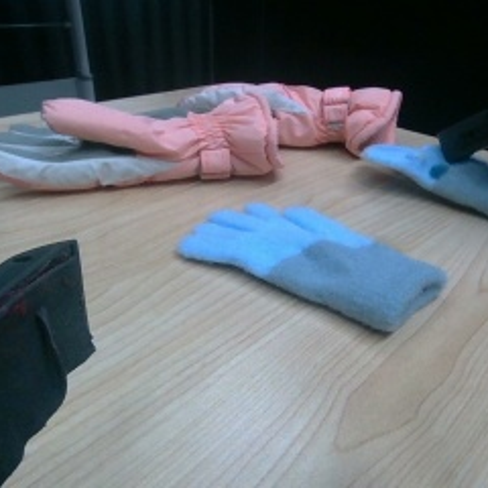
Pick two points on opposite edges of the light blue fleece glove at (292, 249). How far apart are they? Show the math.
Real size ≈ 13.2 cm
Endpoints: (207, 217), (430, 301)
Size in the image = sqrt((430 - 207)^2 + (301 - 217)^2) = 238 px
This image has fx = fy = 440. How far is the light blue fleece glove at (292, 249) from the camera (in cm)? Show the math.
Depth = focal length * real size / size in the image = 440 * 13.2 / 238 = 24.4 cm
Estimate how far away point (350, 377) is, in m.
0.175
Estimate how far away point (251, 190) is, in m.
0.327
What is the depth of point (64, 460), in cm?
14.0
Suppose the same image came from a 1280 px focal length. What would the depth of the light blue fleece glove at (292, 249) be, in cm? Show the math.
Depth = focal length * real size / size in the image = 1280 * 13.2 / 238 = 71.0 cm
